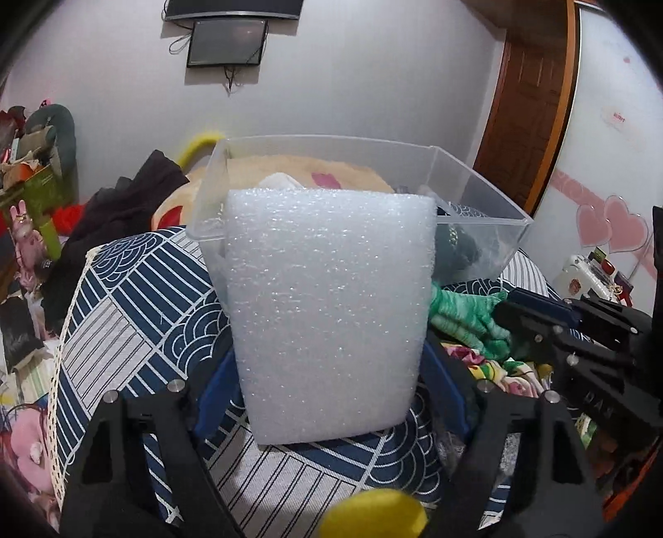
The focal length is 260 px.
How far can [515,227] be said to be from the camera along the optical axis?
162 mm

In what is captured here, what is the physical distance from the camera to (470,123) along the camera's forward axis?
5.445ft

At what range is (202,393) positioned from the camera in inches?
2.63

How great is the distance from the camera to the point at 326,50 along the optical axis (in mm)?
1046

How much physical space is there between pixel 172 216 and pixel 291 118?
1.117 m

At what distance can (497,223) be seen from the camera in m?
0.152

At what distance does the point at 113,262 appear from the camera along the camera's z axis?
0.162 m

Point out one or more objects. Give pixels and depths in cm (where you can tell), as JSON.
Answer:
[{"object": "wooden door", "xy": [534, 111]}, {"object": "white foam block", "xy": [327, 311], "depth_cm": 8.8}, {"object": "clear plastic bin", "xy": [489, 215]}]

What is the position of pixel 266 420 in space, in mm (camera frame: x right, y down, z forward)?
(-28, 65, 92)

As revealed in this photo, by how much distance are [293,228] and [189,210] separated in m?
0.467

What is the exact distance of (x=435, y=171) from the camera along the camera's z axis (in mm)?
278

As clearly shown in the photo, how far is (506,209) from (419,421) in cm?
19.1

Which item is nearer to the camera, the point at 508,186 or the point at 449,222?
the point at 449,222

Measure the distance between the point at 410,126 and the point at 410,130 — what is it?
0.118 ft

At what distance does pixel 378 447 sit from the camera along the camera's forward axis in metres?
0.110

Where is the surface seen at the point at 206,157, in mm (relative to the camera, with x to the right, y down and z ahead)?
(-707, -622, 1221)

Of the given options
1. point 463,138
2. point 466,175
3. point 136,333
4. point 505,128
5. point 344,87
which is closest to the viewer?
point 136,333
